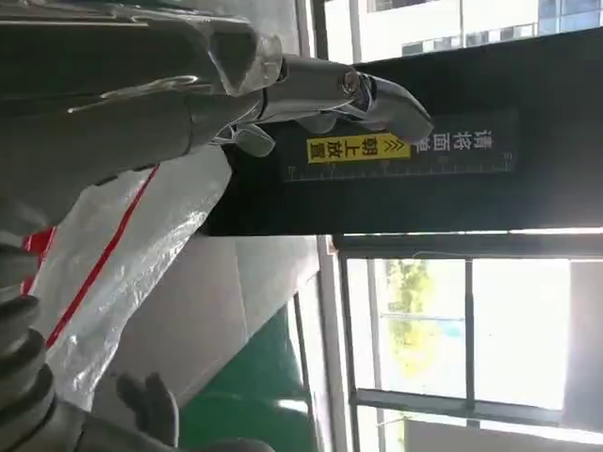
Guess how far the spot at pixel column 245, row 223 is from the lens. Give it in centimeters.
about 37 cm
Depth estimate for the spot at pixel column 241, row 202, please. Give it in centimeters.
about 37 cm
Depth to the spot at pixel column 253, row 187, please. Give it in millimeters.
about 365 mm
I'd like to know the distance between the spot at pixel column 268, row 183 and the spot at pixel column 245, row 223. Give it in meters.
about 0.04 m
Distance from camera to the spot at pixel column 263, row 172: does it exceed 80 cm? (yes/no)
no
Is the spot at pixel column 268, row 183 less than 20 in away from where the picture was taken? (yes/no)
yes
